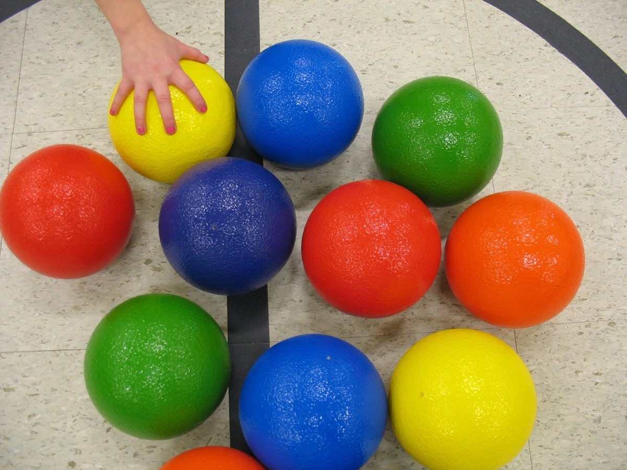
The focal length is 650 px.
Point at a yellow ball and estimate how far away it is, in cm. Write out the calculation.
Position in the image: (188, 126)
Endpoints: (122, 157), (232, 97)
Apparent span = √((232 − 122)² + (157 − 97)²) = 125 px
Actual span ≈ 15.5 cm
Depth = focal length × actual span / apparent span = 650 × 15.5 / 125 = 80.6 cm
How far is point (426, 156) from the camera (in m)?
0.78
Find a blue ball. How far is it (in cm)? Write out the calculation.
Position in the image: (228, 225)
Endpoints: (161, 209), (292, 243)
Apparent span = √((292 − 161)² + (243 − 209)²) = 135 px
Actual span ≈ 15.6 cm
Depth = focal length × actual span / apparent span = 650 × 15.6 / 135 = 75.1 cm
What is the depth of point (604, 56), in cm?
101.4
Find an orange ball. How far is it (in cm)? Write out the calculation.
Position in the image: (514, 259)
Endpoints: (445, 246), (582, 272)
Apparent span = √((582 − 445)² + (272 − 246)²) = 139 px
Actual span ≈ 16.1 cm
Depth = focal length × actual span / apparent span = 650 × 16.1 / 139 = 75.3 cm
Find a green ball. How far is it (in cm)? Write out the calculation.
Position in the image: (157, 366)
Endpoints: (99, 411), (214, 320)
Apparent span = √((214 − 99)² + (411 − 320)²) = 147 px
Actual span ≈ 16.4 cm
Depth = focal length × actual span / apparent span = 650 × 16.4 / 147 = 72.5 cm
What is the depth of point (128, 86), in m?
0.80
